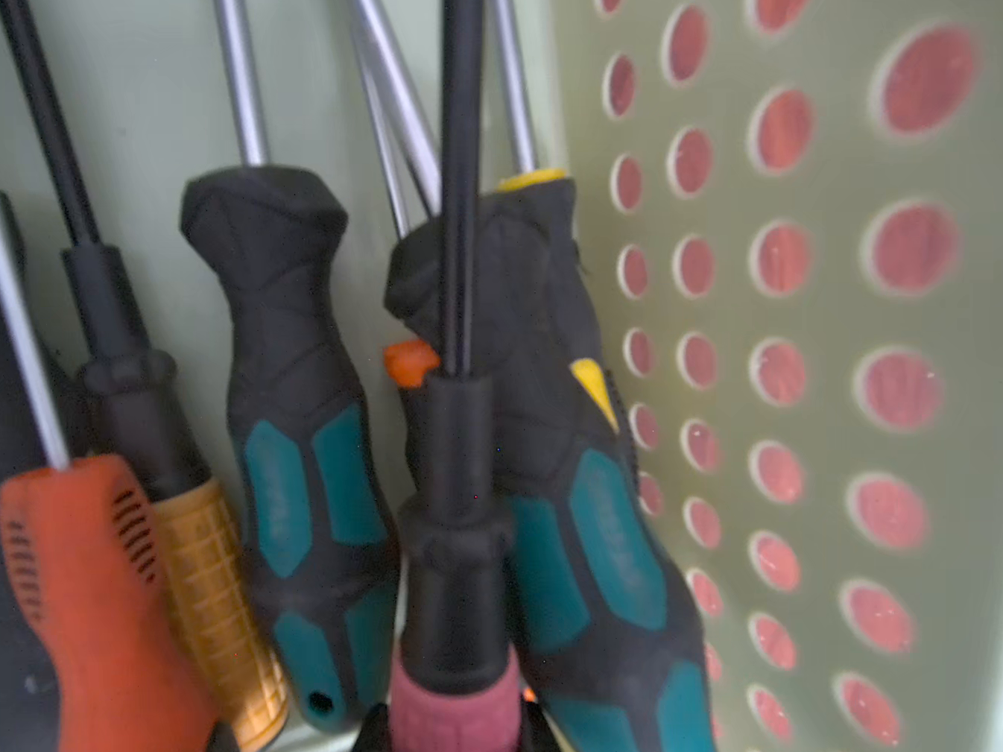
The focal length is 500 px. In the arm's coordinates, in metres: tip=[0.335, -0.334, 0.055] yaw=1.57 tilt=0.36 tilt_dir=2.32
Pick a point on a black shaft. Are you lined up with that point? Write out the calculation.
Black shaft: pixel (19, 27)
Spot straight below the gripper: (460, 709)
Offset right in the image ≈ -0.064 m
Offset up in the image ≈ 0.111 m
Image right, in the arm's axes = (cos(yaw), sin(yaw)) = (cos(1.57), sin(1.57)) = (0.001, 1.000)
Image up, in the arm's axes = (-sin(yaw), cos(yaw)) = (-1.000, 0.001)
Move = offset right · image right + offset up · image up = -0.064 · (0.001, 1.000) + 0.111 · (-1.000, 0.001) = (-0.111, -0.064) m
Target = tip + move = (0.335, -0.334) + (-0.111, -0.064) = (0.224, -0.398) m
Length of the move = √((-0.111)² + (-0.064)²) = 0.128 m
Lined up (within 0.02 m)? 0.128 ≥ 0.02, so no
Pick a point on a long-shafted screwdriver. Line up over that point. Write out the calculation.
Long-shafted screwdriver: pixel (128, 375)
Spot straight below the gripper: (460, 709)
Offset right in the image ≈ -0.055 m
Offset up in the image ≈ 0.059 m
Image right, in the arm's axes = (cos(yaw), sin(yaw)) = (cos(1.57), sin(1.57)) = (0.001, 1.000)
Image up, in the arm's axes = (-sin(yaw), cos(yaw)) = (-1.000, 0.001)
Move = offset right · image right + offset up · image up = -0.055 · (0.001, 1.000) + 0.059 · (-1.000, 0.001) = (-0.059, -0.055) m
Target = tip + move = (0.335, -0.334) + (-0.059, -0.055) = (0.276, -0.389) m
Length of the move = √((-0.059)² + (-0.055)²) = 0.081 m
Lined up before the move (within 0.02 m)? 0.081 ≥ 0.02, so no
